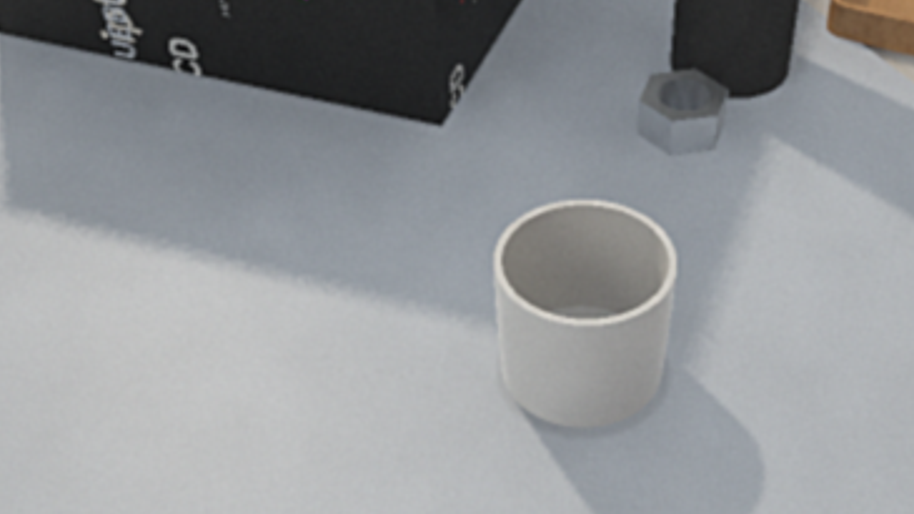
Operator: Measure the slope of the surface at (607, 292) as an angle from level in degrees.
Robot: 87
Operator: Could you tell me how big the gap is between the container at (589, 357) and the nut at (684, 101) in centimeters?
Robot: 5
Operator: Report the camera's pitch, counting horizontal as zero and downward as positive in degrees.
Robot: 43
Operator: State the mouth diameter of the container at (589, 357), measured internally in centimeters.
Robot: 3
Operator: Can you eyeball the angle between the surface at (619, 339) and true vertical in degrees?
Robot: 1
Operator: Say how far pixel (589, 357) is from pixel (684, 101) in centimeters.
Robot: 11
